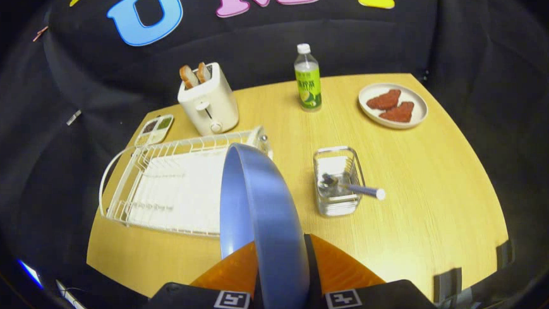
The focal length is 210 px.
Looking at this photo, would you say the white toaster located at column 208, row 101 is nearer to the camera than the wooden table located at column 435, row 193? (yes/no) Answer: no
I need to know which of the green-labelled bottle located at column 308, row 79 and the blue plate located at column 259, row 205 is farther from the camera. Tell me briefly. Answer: The green-labelled bottle is further.
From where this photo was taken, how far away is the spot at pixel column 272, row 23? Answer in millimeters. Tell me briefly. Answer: 572mm, roughly.
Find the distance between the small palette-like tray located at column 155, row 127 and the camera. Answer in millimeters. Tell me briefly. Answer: The camera is 664mm from the small palette-like tray located at column 155, row 127.
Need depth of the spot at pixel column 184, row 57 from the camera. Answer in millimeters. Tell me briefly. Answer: About 649mm from the camera.
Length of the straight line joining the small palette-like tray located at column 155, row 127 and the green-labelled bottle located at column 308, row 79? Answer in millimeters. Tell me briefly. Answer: Best guess: 560mm.
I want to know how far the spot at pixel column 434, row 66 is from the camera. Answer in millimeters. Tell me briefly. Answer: Estimated at 693mm.
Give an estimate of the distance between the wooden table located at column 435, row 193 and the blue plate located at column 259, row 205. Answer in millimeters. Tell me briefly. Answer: Around 407mm.
